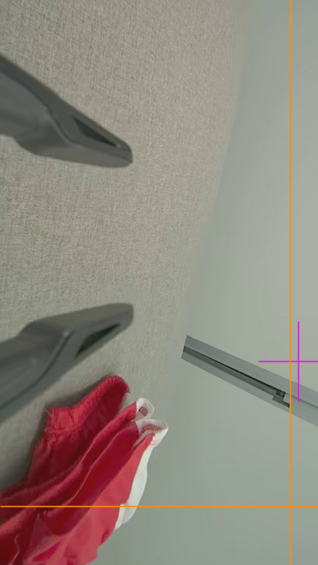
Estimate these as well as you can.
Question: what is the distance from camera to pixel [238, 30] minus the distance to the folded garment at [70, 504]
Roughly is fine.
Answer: Around 4 inches.

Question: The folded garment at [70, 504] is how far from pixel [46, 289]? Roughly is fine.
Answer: Around 5 inches.

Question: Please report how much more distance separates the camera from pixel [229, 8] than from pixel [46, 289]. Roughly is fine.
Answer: Around 3 inches.

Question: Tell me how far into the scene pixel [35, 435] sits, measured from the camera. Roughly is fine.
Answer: Around 10 inches.

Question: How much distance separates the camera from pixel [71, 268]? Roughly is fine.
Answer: Around 9 inches.

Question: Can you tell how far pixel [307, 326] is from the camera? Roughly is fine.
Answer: Around 22 inches.

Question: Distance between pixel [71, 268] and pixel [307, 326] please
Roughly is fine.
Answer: Around 18 inches.

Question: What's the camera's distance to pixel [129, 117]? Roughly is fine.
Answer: Around 9 inches.

